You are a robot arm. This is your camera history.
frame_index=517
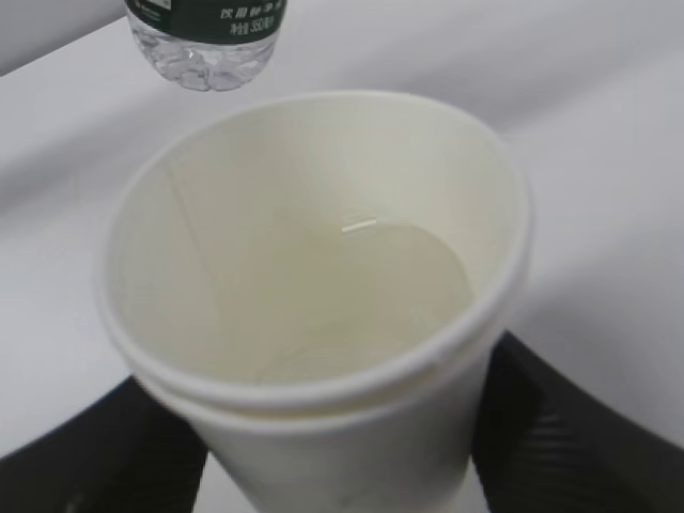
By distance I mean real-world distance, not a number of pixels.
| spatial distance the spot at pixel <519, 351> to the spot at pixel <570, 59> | 261 mm |
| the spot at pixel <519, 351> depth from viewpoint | 98 mm |
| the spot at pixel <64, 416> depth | 242 mm |
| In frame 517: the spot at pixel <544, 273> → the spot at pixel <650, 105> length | 115 mm |
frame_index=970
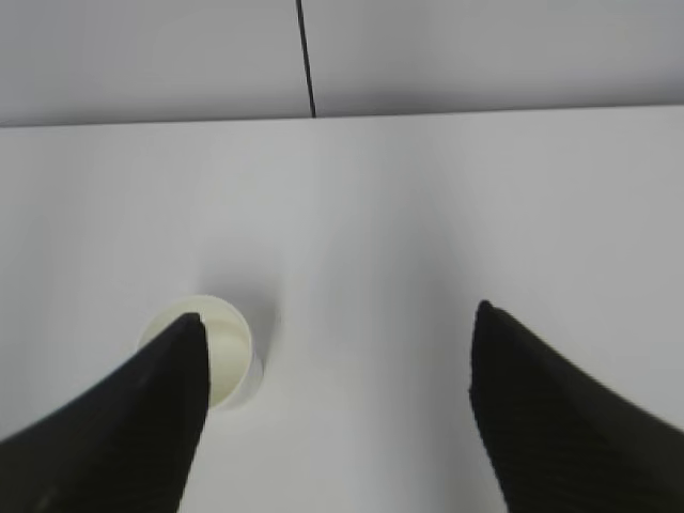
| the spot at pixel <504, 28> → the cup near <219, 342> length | 331 mm |
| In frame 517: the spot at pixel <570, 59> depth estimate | 306 mm |
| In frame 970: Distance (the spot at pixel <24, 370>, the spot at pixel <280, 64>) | 318 mm |
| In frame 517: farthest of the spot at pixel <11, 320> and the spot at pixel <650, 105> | The spot at pixel <11, 320> |
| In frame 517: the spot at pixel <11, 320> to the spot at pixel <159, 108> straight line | 203 mm |
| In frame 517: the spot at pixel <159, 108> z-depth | 430 mm |
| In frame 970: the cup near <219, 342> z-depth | 396 mm |
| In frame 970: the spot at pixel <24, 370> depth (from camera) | 407 mm |
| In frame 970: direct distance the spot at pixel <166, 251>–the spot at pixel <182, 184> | 65 mm |
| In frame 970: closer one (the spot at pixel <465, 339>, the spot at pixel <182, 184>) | The spot at pixel <465, 339> |
